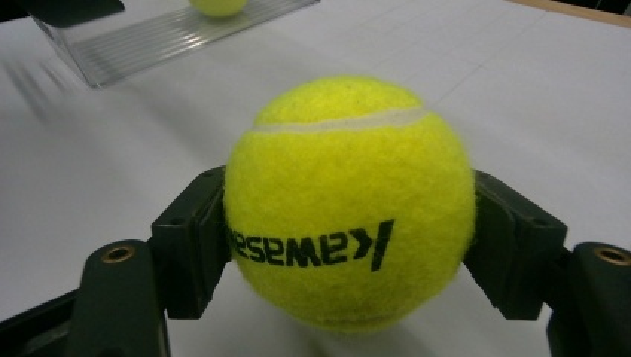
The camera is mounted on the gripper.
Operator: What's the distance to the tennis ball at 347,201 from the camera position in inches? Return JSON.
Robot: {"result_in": 2.0}
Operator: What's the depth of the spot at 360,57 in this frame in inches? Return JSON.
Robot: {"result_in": 10.4}
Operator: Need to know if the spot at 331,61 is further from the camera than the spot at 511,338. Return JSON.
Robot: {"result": true}
